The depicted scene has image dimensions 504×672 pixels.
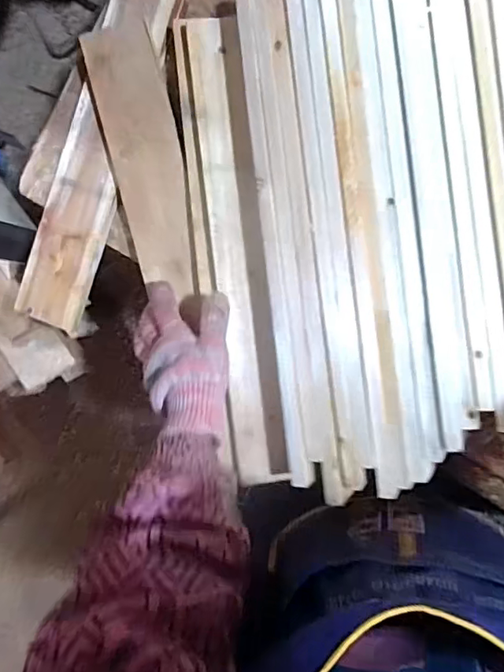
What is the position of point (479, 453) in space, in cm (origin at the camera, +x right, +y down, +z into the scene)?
(23.8, 12.0, 55.3)

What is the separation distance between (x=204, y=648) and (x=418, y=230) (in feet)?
1.25

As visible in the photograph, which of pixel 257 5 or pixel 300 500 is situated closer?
pixel 257 5

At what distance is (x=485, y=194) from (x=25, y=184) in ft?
1.75

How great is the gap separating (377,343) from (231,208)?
0.688ft

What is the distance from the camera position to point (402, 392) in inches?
19.43

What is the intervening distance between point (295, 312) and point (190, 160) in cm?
21.0

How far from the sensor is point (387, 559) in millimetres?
479

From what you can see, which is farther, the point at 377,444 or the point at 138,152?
the point at 138,152

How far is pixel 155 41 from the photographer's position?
0.58 metres

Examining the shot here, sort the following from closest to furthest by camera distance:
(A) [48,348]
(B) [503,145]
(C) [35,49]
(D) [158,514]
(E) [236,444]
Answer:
(D) [158,514] → (B) [503,145] → (E) [236,444] → (A) [48,348] → (C) [35,49]

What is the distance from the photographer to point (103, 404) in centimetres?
140.8

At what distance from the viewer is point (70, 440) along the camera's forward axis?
1.38 m

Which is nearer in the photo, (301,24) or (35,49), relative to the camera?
(301,24)

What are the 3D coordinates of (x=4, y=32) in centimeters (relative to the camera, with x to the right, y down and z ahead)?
(-66.6, -82.0, 136.8)

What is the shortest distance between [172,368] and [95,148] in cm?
29.1

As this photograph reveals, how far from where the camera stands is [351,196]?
49.1 centimetres

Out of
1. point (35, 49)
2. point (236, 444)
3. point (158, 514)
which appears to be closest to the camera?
point (158, 514)

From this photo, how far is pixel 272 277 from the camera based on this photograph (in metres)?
0.51

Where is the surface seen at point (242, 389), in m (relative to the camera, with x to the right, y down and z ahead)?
(-0.010, 0.054, 0.564)

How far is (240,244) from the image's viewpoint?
55.9 cm

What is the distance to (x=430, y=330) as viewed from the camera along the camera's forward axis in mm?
487

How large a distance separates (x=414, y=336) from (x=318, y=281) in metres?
0.10
